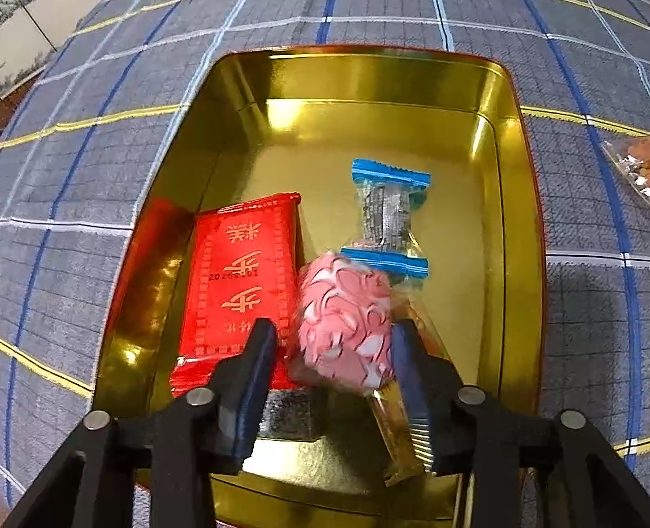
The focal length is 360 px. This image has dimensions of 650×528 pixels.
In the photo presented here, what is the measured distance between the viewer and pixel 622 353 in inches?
5.53

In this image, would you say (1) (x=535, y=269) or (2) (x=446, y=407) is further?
(1) (x=535, y=269)

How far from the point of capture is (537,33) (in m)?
0.231

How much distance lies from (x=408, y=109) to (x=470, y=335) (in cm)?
14.5

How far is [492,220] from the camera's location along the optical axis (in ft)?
0.590

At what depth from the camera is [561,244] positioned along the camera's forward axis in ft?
0.551

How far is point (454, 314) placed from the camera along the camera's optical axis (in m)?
0.167

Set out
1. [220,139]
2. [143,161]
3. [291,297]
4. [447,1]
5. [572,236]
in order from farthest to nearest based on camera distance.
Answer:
[447,1]
[143,161]
[220,139]
[572,236]
[291,297]

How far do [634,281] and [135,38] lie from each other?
524 mm

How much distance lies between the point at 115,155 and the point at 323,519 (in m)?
0.288

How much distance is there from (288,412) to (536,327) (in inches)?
4.03

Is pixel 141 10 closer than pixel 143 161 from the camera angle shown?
No

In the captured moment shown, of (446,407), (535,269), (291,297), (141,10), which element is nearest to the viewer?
(446,407)

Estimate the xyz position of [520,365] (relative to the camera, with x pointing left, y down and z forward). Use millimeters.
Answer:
(-80, 43, 127)

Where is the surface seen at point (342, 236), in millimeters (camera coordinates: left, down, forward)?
(-9, -14, 190)

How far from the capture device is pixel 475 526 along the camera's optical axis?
0.044m

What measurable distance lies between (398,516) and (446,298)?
11.2 centimetres

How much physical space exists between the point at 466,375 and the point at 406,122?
0.507 ft

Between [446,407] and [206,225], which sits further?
[206,225]

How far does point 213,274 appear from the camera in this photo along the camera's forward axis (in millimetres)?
162

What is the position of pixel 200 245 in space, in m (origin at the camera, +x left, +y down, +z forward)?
(0.064, -0.009, 0.174)

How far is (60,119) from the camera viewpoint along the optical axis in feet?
0.934

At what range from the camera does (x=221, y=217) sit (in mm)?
182
